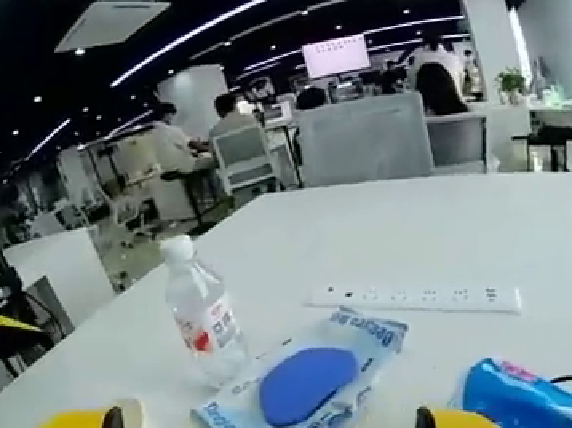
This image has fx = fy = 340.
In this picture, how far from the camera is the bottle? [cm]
As far as I can tell, the bottle is 32.7 centimeters from the camera.
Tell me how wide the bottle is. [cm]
The real width of the bottle is roughly 6.1 centimeters.
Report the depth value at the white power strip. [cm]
The white power strip appears at a camera distance of 42.9 centimeters.
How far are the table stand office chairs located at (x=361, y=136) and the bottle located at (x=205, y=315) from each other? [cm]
The vector from the table stand office chairs to the bottle has a length of 100.5 centimeters.
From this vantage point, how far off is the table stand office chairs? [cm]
The z-distance from the camera to the table stand office chairs is 109.6 centimeters.
